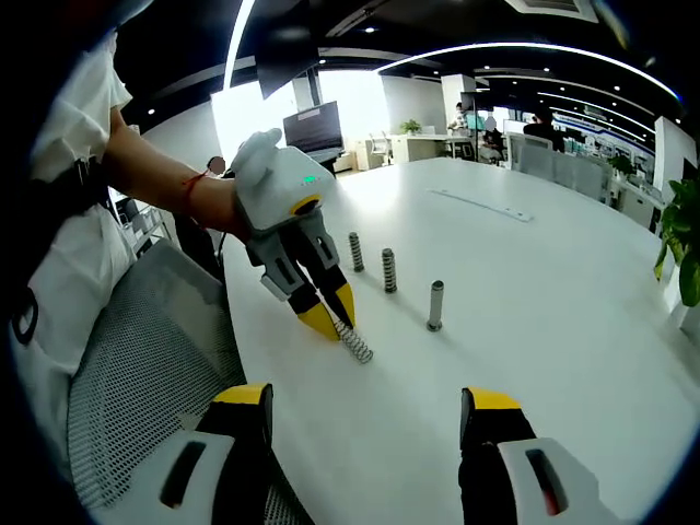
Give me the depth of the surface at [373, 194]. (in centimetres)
approx. 64.6 cm

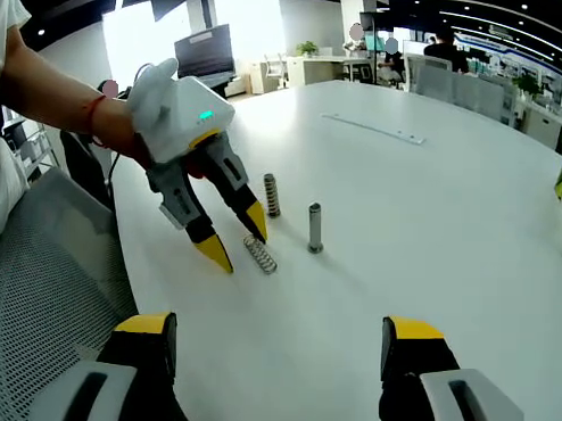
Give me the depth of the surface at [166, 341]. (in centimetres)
approx. 7.1 cm

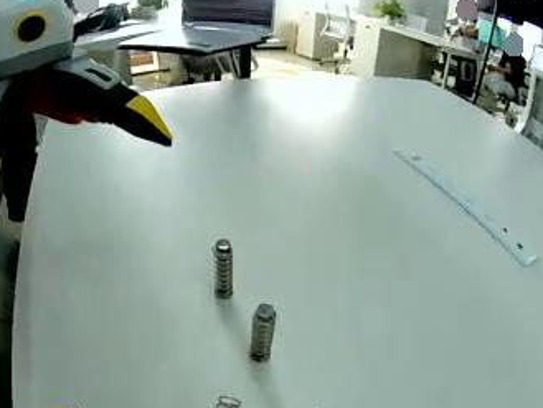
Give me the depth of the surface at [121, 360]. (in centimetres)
approx. 23.2 cm

